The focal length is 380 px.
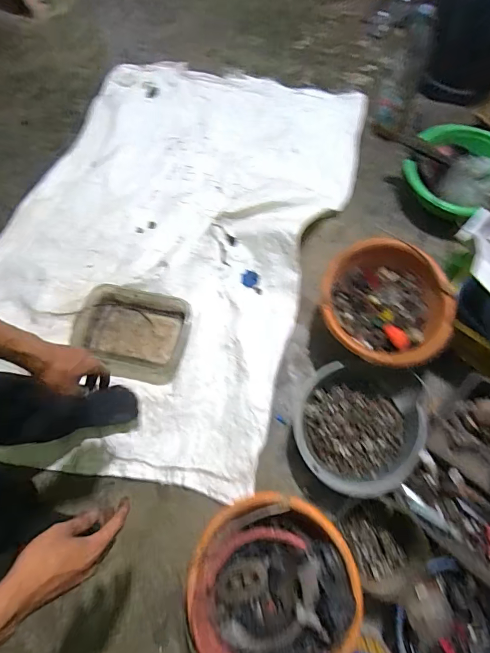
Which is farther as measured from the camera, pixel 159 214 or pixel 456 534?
pixel 159 214

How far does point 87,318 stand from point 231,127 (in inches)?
25.93

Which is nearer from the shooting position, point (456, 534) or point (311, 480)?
point (456, 534)

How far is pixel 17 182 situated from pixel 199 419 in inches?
34.20

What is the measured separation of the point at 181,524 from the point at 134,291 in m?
0.497

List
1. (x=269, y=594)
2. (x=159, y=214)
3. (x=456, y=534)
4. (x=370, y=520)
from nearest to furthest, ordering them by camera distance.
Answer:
1. (x=269, y=594)
2. (x=456, y=534)
3. (x=370, y=520)
4. (x=159, y=214)

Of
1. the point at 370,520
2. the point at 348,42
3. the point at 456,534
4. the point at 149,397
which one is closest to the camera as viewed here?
the point at 456,534

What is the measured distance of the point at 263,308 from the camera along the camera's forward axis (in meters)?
0.914

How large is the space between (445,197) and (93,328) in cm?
87.9

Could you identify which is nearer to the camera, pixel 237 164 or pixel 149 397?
pixel 149 397

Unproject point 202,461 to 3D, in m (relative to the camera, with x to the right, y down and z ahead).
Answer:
(-0.085, 0.274, 0.824)

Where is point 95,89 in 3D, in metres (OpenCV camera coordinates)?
(-0.461, -0.738, 1.176)

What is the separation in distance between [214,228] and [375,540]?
29.35 inches

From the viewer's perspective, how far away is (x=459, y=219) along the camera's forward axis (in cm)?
82.0

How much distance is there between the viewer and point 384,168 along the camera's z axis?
1002 millimetres

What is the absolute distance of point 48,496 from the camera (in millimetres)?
785

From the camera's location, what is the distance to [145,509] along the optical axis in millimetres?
799

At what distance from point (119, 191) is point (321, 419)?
0.806 metres

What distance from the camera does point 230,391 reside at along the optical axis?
851 millimetres

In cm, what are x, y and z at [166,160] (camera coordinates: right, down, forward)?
(-22.2, -47.7, 108.4)

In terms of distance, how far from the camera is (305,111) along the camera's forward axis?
1.072 meters

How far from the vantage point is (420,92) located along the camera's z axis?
3.460 feet

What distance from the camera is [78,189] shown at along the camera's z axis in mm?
1069
